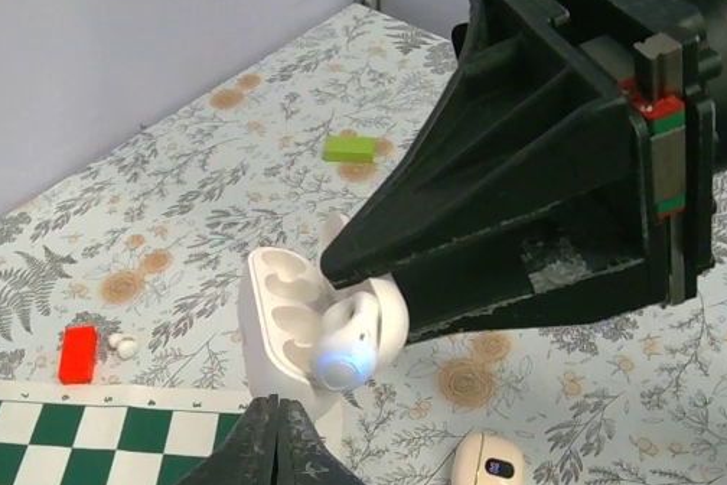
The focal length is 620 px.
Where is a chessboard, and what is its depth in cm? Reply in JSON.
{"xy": [33, 446], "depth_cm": 48.2}
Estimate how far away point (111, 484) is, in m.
0.46
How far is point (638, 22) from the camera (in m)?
0.14
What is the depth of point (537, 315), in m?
0.17
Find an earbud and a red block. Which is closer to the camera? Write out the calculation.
Earbud: at (344, 355), depth ≈ 14.5 cm
Red block: at (77, 367), depth ≈ 50.8 cm
Depths: 14.5 < 50.8
Answer: earbud
